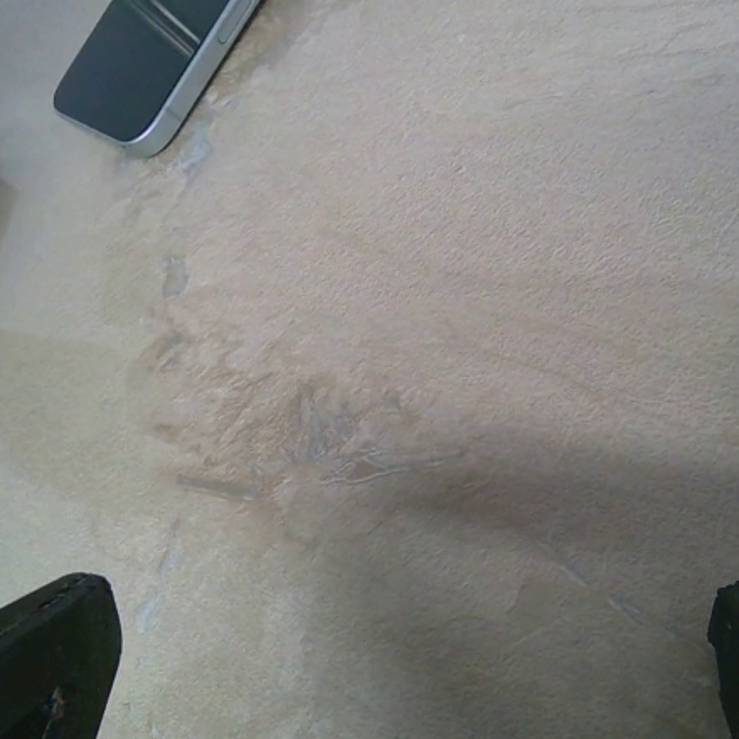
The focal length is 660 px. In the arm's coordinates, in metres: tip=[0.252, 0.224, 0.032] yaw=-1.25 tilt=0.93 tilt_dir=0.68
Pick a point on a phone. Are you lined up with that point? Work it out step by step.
Phone: at (157, 47)
Going straight down, the gripper lands at: (470, 625)
Gap right in the picture ≈ -0.097 m
Gap up in the picture ≈ 0.175 m
Picture right, in the arm's axes = (cos(yaw), sin(yaw)) = (cos(-1.25), sin(-1.25)) = (0.315, -0.949)
Picture up, in the arm's axes = (-sin(yaw), cos(yaw)) = (0.949, 0.315)
Move = gap right × picture right + gap up × picture up = -0.097 × (0.315, -0.949) + 0.175 × (0.949, 0.315) = (0.136, 0.147) m
Target = tip + move = (0.252, 0.224) + (0.136, 0.147) = (0.388, 0.371) m
Length of the move = √(0.136² + 0.147²) = 0.200 m
Lined up (within 0.02 m)? 0.200 ≥ 0.02, so no
